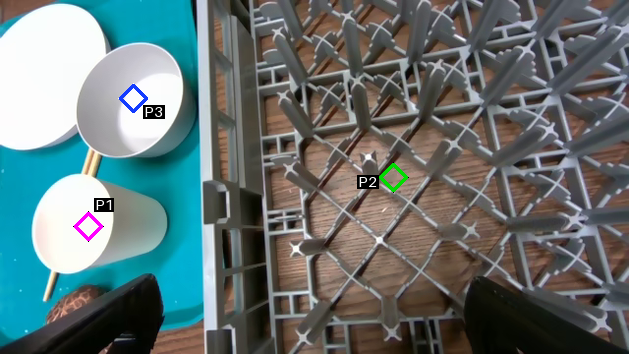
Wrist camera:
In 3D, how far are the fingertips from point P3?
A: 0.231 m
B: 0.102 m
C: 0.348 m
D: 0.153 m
C
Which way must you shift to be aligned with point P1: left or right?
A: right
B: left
B
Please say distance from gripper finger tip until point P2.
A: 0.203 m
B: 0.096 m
A
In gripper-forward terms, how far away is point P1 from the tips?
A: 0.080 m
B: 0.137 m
B
